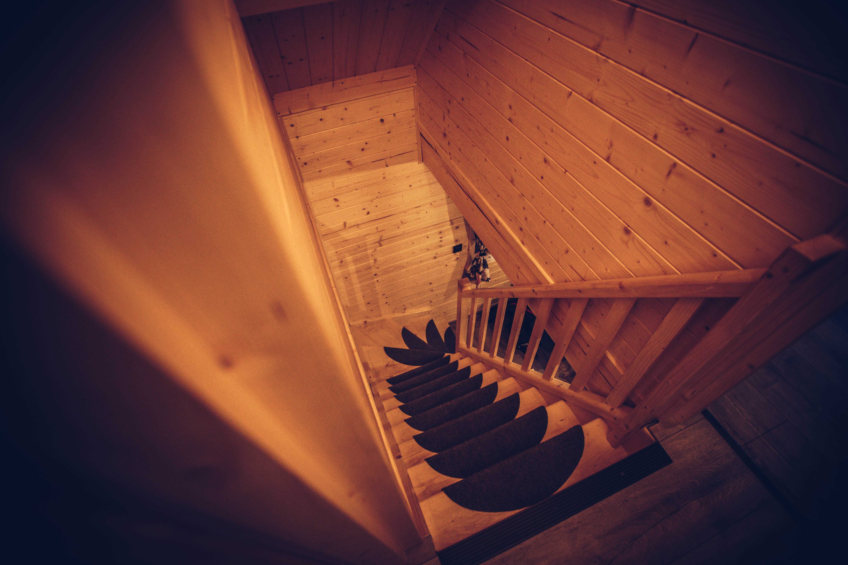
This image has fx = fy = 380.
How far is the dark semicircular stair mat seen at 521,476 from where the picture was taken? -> 74.7 inches
